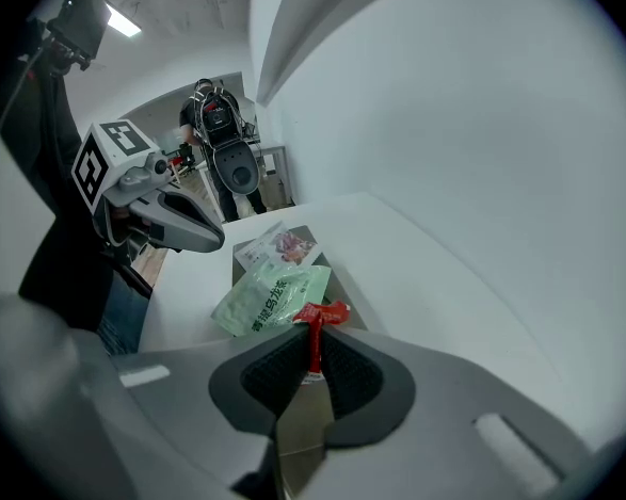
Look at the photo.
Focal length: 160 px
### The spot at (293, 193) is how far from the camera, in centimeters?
approx. 191.1 cm

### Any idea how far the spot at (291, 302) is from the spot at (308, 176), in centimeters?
approx. 111.7 cm

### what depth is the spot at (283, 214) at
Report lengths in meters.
approx. 0.414 m

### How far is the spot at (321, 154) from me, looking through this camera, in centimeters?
approx. 77.1 cm

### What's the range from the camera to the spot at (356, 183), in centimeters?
approx. 55.2 cm

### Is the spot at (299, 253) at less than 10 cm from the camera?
no

